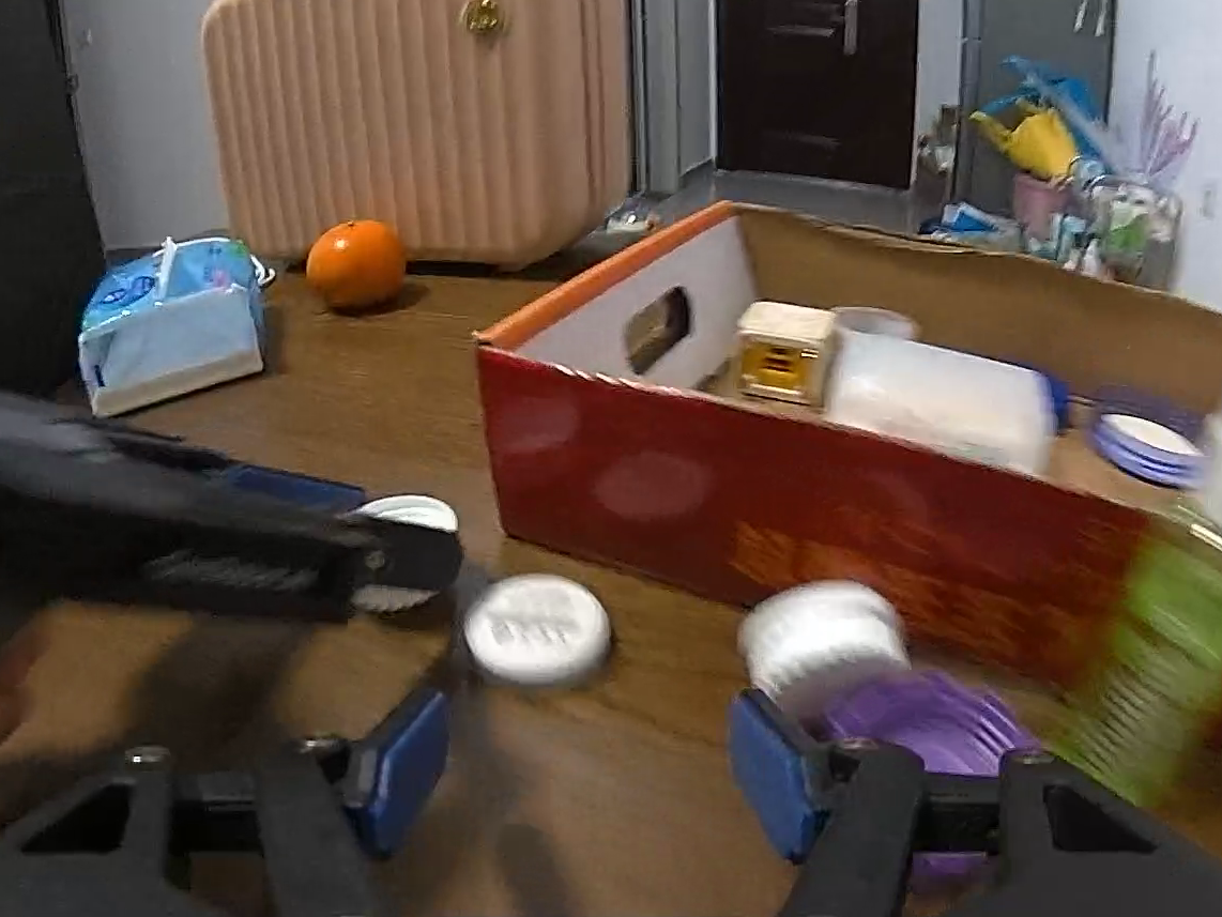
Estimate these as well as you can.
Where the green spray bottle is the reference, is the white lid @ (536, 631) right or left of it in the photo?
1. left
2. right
1
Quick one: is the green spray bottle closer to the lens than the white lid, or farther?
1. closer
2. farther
1
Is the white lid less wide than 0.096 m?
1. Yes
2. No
1
